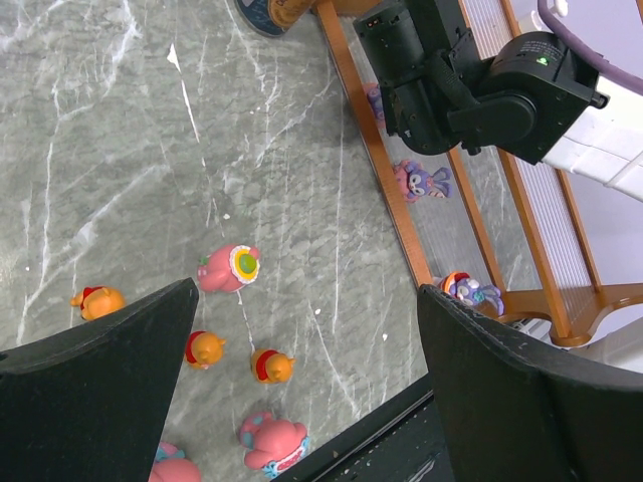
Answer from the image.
Which has the lower depth value, the surface at [374, 84] or the surface at [553, 300]?
1. the surface at [374, 84]
2. the surface at [553, 300]
2
Please report the distance between the lens and the surface at [254, 299].
1. 15.3 in
2. 22.0 in
1
Depth reading at the surface at [324, 295]?
1. 3.9 in
2. 17.4 in
3. 8.2 in
4. 1.8 in
2
Report the depth value at the surface at [274, 315].
1. 33.1 in
2. 69.5 in
3. 15.8 in
3
What is the true 3D distance from the surface at [254, 299] to the surface at [553, 300]?
1. 6.3 in
2. 13.2 in
3. 27.8 in
2
